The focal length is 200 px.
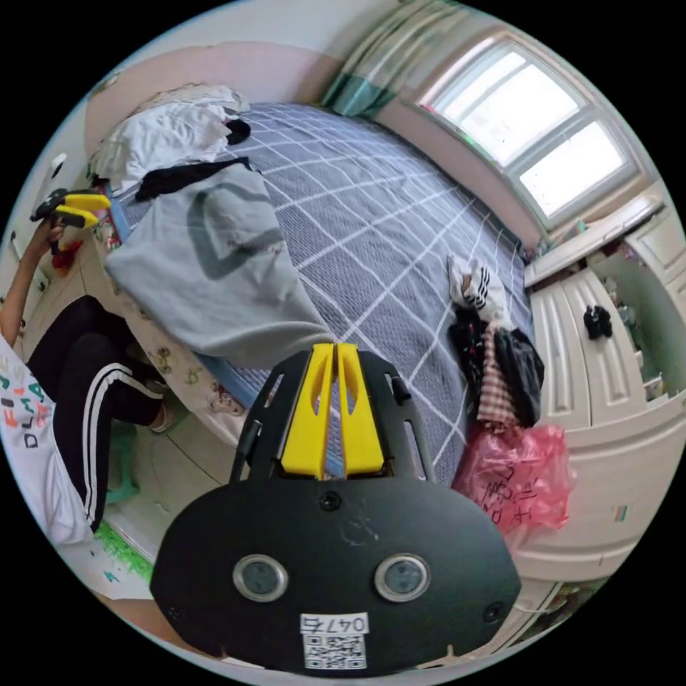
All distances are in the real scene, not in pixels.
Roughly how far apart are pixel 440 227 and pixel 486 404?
2.753 feet

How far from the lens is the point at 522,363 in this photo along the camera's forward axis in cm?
46.8

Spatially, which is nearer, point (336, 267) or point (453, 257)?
point (336, 267)

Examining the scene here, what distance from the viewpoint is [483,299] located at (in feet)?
1.917

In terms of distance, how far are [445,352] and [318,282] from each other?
0.412 meters

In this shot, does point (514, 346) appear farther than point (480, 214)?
No

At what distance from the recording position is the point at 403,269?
598mm

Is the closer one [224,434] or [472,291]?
[224,434]

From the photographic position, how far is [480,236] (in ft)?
3.555

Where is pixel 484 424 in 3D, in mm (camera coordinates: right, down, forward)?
(418, 234, 484)

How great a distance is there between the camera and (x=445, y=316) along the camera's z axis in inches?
24.40

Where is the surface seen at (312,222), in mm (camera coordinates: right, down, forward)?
(-93, -357, 513)

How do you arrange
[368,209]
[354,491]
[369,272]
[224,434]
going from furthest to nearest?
[368,209], [369,272], [224,434], [354,491]

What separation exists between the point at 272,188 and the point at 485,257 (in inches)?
46.75

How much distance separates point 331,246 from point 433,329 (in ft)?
1.238

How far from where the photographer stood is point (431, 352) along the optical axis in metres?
0.528

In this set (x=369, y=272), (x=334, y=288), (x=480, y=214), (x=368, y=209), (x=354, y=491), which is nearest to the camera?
(x=354, y=491)

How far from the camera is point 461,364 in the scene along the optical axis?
0.578 m

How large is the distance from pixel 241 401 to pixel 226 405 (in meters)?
0.031

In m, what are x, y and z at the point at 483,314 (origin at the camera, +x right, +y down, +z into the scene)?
(0.490, -0.110, 0.604)

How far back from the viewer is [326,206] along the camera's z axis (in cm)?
55.8

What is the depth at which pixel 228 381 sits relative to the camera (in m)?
0.322

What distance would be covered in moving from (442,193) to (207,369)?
1.658 m
